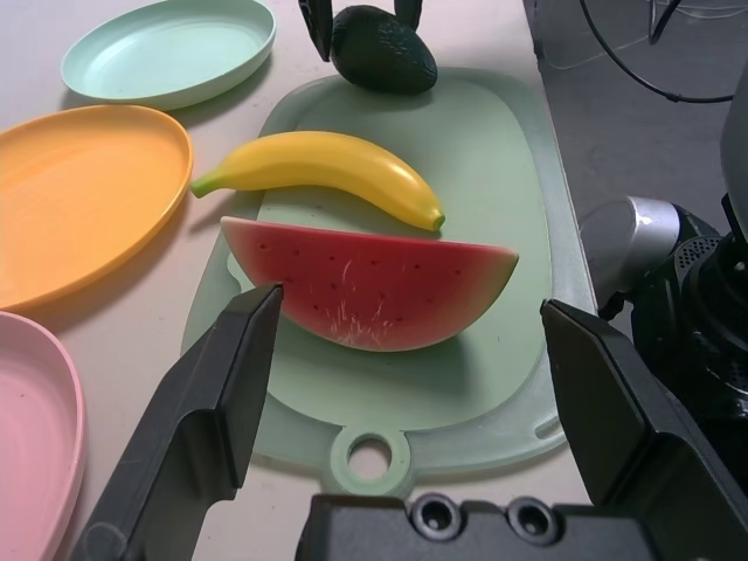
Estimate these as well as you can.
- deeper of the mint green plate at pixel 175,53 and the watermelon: the mint green plate
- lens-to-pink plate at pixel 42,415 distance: 22.5 centimeters
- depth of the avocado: 35.2 centimeters
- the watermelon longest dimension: 11.1 centimeters
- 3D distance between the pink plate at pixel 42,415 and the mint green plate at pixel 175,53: 37.3 centimeters
